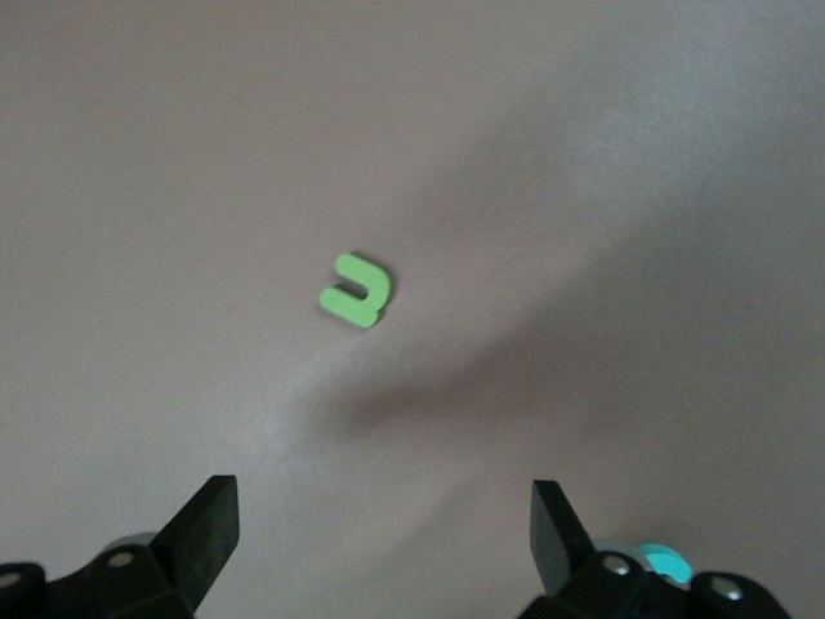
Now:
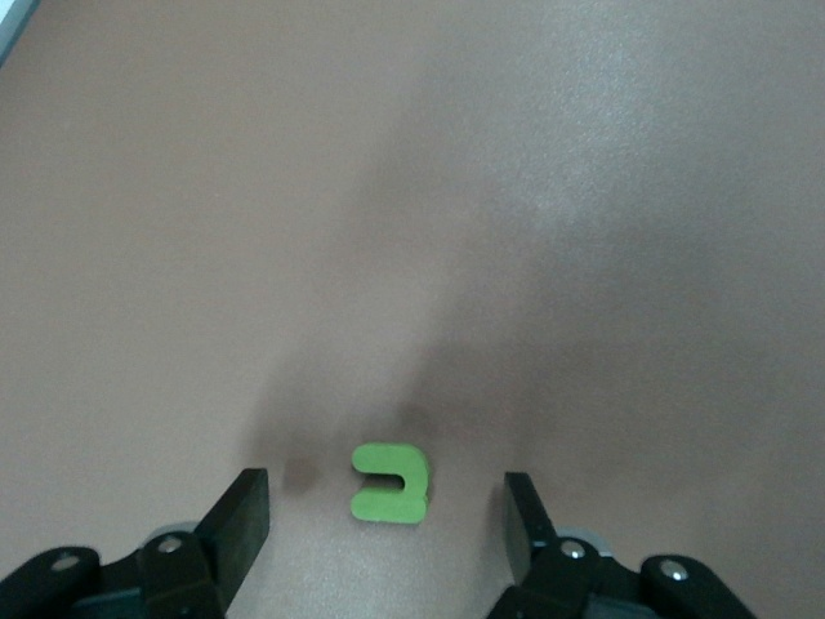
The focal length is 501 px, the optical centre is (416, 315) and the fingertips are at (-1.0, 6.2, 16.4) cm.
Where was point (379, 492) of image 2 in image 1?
[345, 294]
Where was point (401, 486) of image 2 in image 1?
[364, 296]
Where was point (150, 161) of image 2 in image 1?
out of view
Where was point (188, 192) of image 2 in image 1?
out of view
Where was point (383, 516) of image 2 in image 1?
[342, 313]
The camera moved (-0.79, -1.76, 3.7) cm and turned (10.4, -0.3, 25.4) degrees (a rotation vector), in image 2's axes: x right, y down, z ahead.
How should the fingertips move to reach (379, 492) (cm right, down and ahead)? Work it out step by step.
In image 1: (345, 294)
Lens distortion: small
Corrected for the turn = (345, 294) rotated by (-10.4, 0.3, -25.4) degrees = (364, 415)
Disparity in y = 415 - 492 = -77 px
Pixels from centre = 415 - 315 = 100 px
Depth = (focal length * move down - pixels from centre * move ahead) / disparity = (501 * (-1.76) - 100 * 3.7) / (-77) = (-881.76 - 370) / (-77) = -1251.76 / (-77) = 16.3 cm
Right of the camera = (x - centre x) * depth / focal length = (379 - 416) * 16.3 / 501 = -1.2 cm
Down from the camera = (y - centre y) * depth / focal length = (492 - 315) * 16.3 / 501 = 5.8 cm
Offset = (right, down, depth) - fingertips = (-1.2, 5.8, 16.3) - (-1.0, 6.2, 16.4) = (-0.2, -0.4, -0.1) cm
Between the fingers? yes
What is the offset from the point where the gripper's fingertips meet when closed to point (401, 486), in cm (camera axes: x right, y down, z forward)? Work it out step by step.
In image 1: (364, 296)
Lens distortion: small
Corrected for the turn = (364, 296) rotated by (-10.4, 0.3, -25.4) degrees = (383, 408)
Disparity in y = 408 - 486 = -78 px
Pixels from centre = 408 - 315 = 93 px
Depth = (focal length * move down - pixels from centre * move ahead) / disparity = (501 * (-1.76) - 93 * 3.7) / (-78) = (-881.76 - 344.1) / (-78) = -1225.86 / (-78) = 15.7 cm
Right of the camera = (x - centre x) * depth / focal length = (401 - 416) * 15.7 / 501 = -0.5 cm
Down from the camera = (y - centre y) * depth / focal length = (486 - 315) * 15.7 / 501 = 5.4 cm
Offset = (right, down, depth) - fingertips = (-0.5, 5.4, 15.7) - (-1.0, 6.2, 16.4) = (0.5, -0.8, -0.7) cm
Between the fingers? yes
